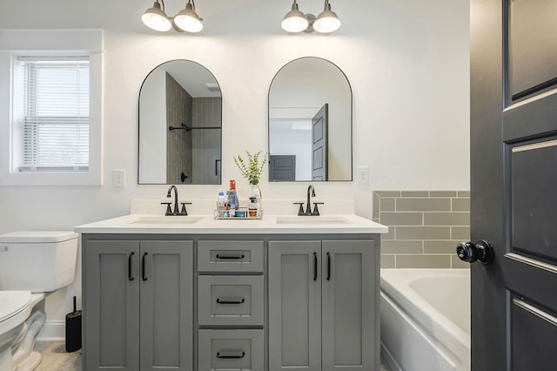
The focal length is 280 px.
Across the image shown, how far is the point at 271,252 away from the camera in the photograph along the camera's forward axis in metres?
1.42

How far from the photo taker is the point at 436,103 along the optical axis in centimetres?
200

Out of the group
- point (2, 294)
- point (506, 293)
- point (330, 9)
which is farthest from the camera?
point (330, 9)

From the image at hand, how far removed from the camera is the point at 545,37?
0.69m

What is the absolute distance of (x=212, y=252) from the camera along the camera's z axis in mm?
1425

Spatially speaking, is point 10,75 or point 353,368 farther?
point 10,75

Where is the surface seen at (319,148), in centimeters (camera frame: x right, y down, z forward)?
(29, -26, 200)

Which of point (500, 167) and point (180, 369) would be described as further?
point (180, 369)

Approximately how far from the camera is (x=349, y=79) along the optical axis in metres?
2.01

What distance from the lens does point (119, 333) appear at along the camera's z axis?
1.43 metres

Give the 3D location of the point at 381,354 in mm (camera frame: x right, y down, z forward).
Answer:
(645, 1053, 1760)

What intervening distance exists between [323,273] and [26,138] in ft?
7.49

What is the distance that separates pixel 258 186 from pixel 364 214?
0.78 m

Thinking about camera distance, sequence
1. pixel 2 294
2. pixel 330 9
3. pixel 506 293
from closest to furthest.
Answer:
pixel 506 293
pixel 2 294
pixel 330 9

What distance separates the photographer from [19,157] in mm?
2023

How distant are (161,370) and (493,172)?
1678 mm

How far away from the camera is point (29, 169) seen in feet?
6.66

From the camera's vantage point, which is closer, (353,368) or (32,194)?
(353,368)

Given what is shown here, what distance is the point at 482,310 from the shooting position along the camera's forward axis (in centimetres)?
88

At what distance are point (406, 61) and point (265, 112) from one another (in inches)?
42.0

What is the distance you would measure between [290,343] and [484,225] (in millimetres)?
1040

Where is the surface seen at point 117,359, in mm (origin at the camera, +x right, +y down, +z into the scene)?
(-822, 884, 1434)

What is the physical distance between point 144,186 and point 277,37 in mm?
1422
